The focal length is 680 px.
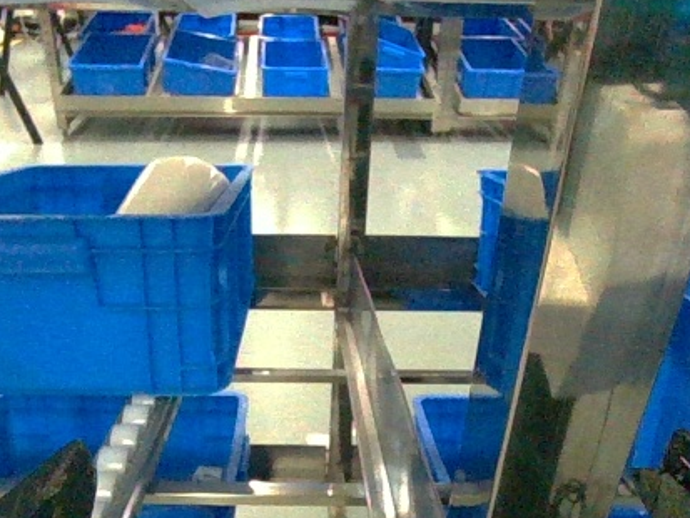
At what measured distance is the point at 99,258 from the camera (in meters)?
0.543

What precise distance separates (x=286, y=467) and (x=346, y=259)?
48.5 centimetres

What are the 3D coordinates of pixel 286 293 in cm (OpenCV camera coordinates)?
(-8.5, 5.1, 98.2)

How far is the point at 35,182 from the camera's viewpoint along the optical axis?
94.7cm

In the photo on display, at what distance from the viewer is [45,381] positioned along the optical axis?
22.45 inches

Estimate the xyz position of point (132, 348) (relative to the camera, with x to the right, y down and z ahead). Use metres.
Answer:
(-0.182, 0.077, 0.571)

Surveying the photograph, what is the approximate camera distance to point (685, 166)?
14.2 cm

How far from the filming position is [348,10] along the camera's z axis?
82.7 cm

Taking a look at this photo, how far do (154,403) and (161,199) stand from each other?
0.305 m

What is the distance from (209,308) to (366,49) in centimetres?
46.8

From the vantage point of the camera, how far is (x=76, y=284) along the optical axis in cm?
54.8

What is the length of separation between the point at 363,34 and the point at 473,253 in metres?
0.326

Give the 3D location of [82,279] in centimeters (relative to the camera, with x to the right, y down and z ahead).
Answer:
(-21.5, 1.7, 54.8)

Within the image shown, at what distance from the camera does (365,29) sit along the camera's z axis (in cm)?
88.6

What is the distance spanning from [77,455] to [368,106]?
2.854 ft

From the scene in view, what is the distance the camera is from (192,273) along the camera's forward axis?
1.832ft

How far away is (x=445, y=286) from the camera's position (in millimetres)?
963
